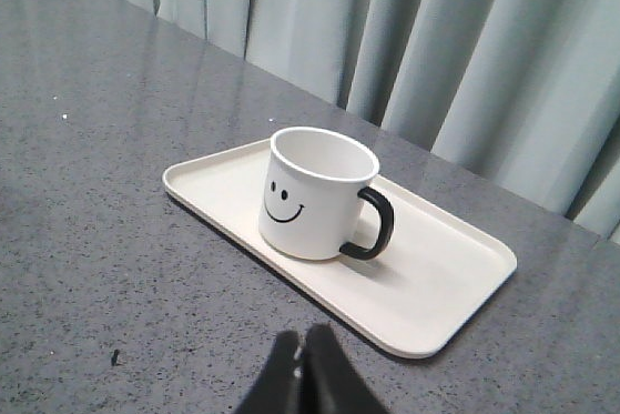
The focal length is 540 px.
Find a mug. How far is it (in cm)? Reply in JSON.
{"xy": [315, 193], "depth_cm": 42.7}
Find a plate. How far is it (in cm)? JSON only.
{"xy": [448, 276], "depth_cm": 49.7}
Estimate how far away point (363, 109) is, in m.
0.803
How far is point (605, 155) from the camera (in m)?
0.635
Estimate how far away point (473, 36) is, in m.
0.686
